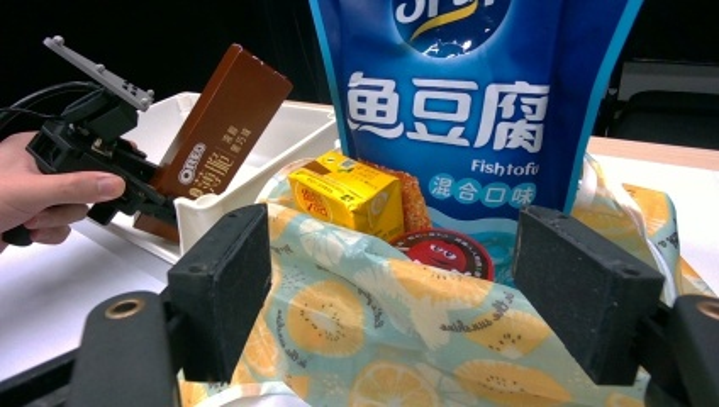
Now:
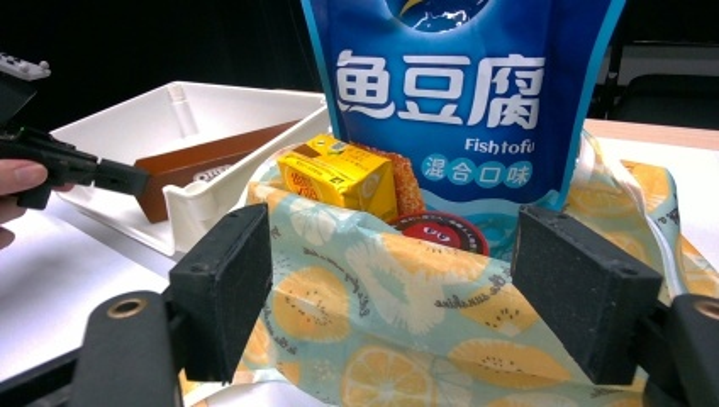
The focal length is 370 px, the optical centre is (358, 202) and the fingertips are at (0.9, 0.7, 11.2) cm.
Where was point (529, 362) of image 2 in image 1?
[532, 382]
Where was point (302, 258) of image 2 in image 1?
[316, 272]
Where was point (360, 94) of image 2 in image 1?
[370, 114]
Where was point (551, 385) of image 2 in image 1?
[553, 405]
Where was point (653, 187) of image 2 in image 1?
[653, 211]
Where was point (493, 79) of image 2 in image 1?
[500, 104]
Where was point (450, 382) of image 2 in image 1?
[455, 400]
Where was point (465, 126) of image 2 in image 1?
[472, 148]
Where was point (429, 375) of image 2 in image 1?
[436, 393]
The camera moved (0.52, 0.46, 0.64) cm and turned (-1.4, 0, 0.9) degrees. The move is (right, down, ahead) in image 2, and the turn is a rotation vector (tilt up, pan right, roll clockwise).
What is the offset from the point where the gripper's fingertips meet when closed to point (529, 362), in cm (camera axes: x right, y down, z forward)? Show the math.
Match in image 1: (532, 382)
Lens distortion: small
Corrected for the turn = (532, 382) rotated by (1.4, 0, -0.9) degrees = (533, 368)
Parallax in y = 368 - 362 = 6 px, too small to triangulate
Depth ≈ 14.0 cm
Right of the camera = (x - centre x) × depth / focal length = (529 - 358) × 14.0 / 370 = 6.5 cm
Down from the camera = (y - centre y) × depth / focal length = (362 - 202) × 14.0 / 370 = 6.1 cm
From the fingertips = (right, down, depth) - fingertips = (6.5, 6.1, 14.0) - (0.9, 0.7, 11.2) = (5.6, 5.4, 2.8) cm
Is that point where the fingertips would close? no
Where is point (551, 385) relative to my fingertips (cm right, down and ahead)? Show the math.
Match in image 1: (553, 405)
Lens distortion: small
Corrected for the turn = (553, 405) rotated by (1.4, 0, -0.9) degrees = (554, 390)
Parallax in y = 390 - 385 = 5 px, too small to triangulate
Depth ≈ 14.2 cm
Right of the camera = (x - centre x) × depth / focal length = (551 - 358) × 14.2 / 370 = 7.4 cm
Down from the camera = (y - centre y) × depth / focal length = (385 - 202) × 14.2 / 370 = 7.0 cm
From the fingertips = (right, down, depth) - fingertips = (7.4, 7.0, 14.2) - (0.9, 0.7, 11.2) = (6.5, 6.3, 3.0) cm
Is that point where the fingertips would close? no
